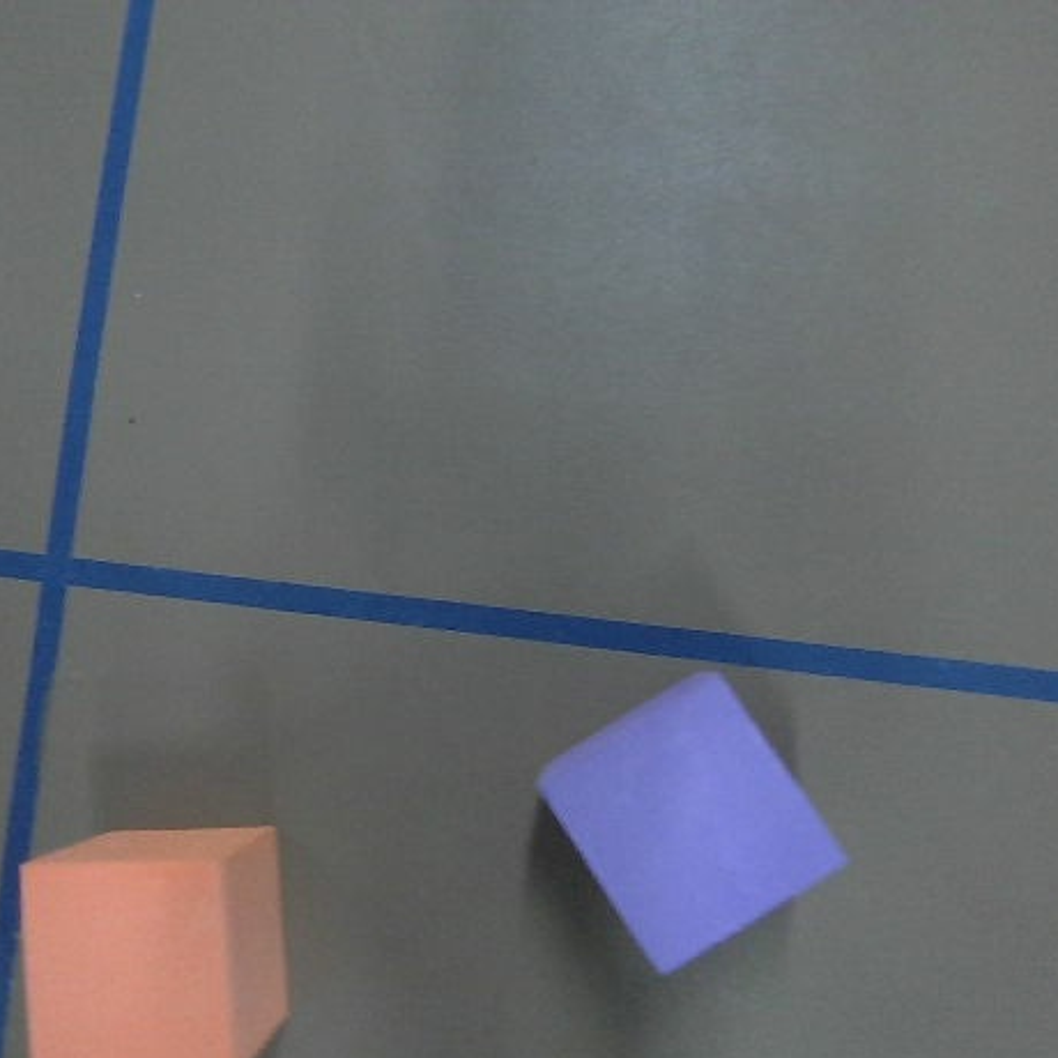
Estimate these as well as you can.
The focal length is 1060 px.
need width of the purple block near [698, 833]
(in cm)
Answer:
5.8 centimeters
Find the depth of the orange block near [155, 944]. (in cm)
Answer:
28.9 centimeters
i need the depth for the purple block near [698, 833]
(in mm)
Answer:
284 millimeters
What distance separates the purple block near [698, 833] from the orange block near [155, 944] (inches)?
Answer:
5.9 inches
